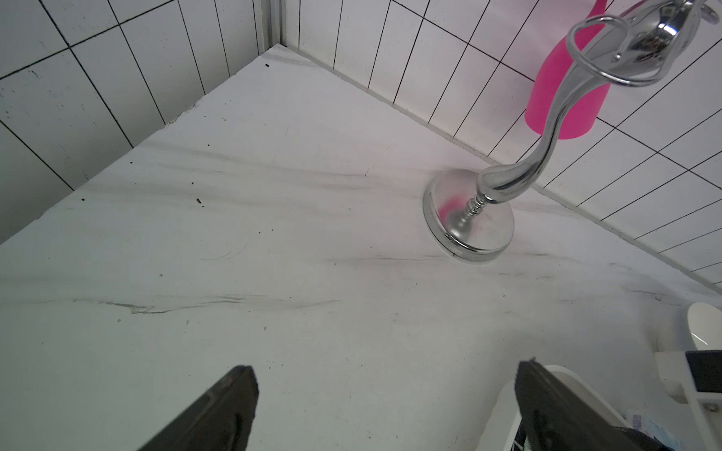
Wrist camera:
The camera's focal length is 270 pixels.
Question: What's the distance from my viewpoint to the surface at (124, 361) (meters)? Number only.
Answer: 0.255

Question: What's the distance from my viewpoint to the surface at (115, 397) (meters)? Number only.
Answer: 0.244

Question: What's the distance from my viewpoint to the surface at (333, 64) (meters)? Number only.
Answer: 0.523

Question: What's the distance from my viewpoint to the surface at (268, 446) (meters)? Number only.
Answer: 0.250

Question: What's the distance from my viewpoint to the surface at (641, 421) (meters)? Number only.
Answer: 0.313

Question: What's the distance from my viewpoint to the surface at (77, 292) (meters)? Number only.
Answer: 0.271

